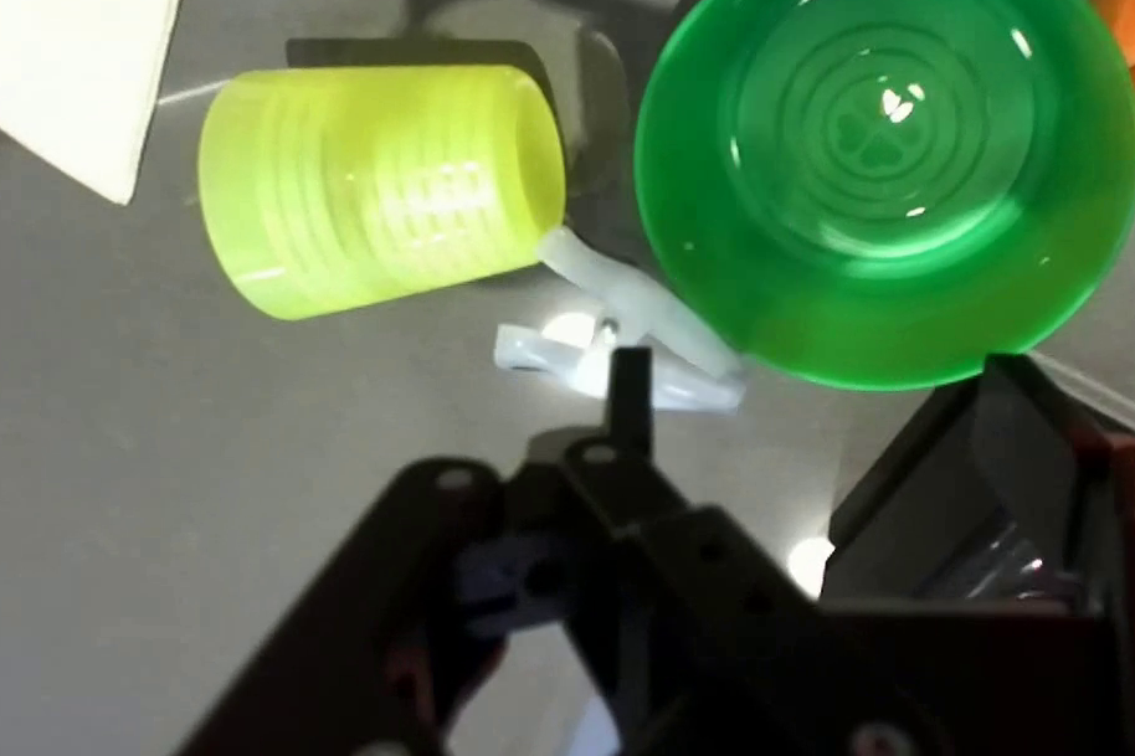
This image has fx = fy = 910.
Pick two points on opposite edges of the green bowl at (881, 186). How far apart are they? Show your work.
Actual span ≈ 12.3 cm
Edge pixels: (658, 259), (1117, 49)
Apparent span = √((1117 - 658)² + (259 - 49)²) = 505 px
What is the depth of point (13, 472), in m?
0.484
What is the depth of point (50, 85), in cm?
34.7
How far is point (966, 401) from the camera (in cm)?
28.0
